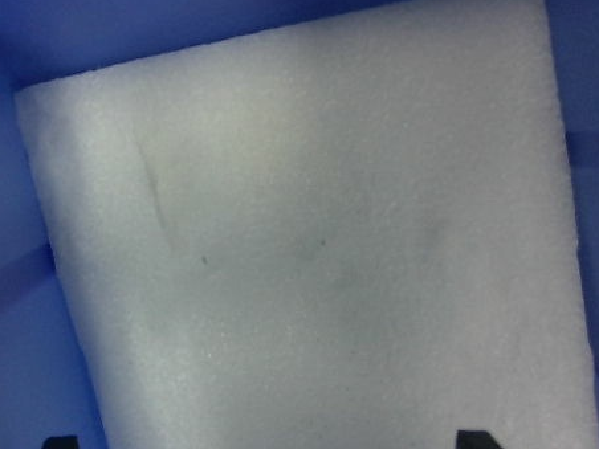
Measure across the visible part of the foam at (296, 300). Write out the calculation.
Physical size ≈ 17.1 cm
Opposite edges: (83, 346), (576, 241)
Size in the image = √((576 - 83)² + (346 - 241)²) = 504 px
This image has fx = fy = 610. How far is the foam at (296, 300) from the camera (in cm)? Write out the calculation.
Distance from the camera = focal length × physical size / size in the image = 610 × 17.1 / 504 = 20.7 cm
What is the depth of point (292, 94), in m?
0.20
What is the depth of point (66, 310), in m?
0.21
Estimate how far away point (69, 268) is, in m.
0.21
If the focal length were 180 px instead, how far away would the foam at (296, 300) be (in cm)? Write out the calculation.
Distance from the camera = focal length × physical size / size in the image = 180 × 17.1 / 504 = 6.1 cm
